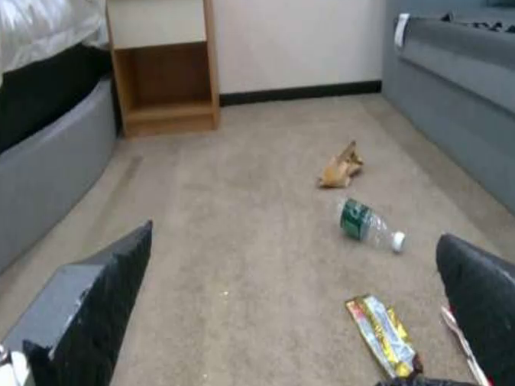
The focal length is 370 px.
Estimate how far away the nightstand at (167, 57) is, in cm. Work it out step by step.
Physical span: about 41.5 cm
Edges: (113, 62), (215, 54)
Span in the image = sqrt((215 - 113)^2 + (62 - 54)^2) = 102 px
Depth = focal length * physical span / span in the image = 370 * 41.5 / 102 = 150.5 cm
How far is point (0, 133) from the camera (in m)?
0.88
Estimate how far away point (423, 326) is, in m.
0.67
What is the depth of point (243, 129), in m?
1.59
